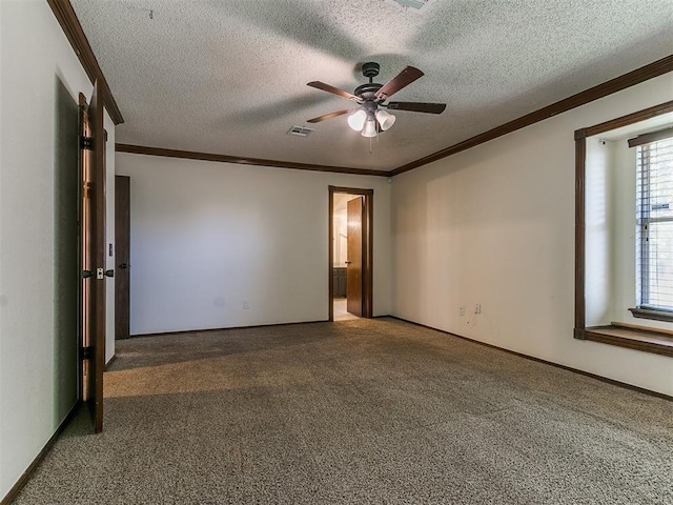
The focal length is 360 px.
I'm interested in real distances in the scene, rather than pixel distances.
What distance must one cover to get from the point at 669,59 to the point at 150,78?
3.97m

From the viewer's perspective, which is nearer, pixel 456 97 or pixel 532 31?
pixel 532 31

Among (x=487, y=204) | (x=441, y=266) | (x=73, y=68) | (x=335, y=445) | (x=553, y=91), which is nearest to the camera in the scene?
(x=335, y=445)

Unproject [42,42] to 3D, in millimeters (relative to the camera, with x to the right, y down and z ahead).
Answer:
(-1588, -1134, 1929)

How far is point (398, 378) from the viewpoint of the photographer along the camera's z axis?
10.3ft

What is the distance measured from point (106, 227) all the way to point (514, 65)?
388 cm

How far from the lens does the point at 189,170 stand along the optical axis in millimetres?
5121

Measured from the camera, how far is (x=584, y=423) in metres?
2.31

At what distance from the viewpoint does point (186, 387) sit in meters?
2.91

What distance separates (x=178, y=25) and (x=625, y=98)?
3.46 metres

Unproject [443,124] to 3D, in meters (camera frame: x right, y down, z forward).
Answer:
(1.20, -1.43, 4.00)

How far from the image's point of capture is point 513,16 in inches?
85.3

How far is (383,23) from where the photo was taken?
2.21 metres

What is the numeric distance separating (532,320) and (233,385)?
119 inches

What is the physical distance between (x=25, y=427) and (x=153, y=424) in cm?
69

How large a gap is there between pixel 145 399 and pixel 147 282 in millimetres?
2591

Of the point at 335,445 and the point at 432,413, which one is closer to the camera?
the point at 335,445

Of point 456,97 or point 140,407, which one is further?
point 456,97

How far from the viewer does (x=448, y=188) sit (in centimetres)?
498

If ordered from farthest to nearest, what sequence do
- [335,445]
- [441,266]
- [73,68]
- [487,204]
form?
[441,266] > [487,204] > [73,68] > [335,445]

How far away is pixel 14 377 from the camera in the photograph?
5.27 ft

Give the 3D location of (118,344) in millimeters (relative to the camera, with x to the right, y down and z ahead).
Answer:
(-2670, 1126, 4367)

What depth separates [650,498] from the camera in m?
1.61
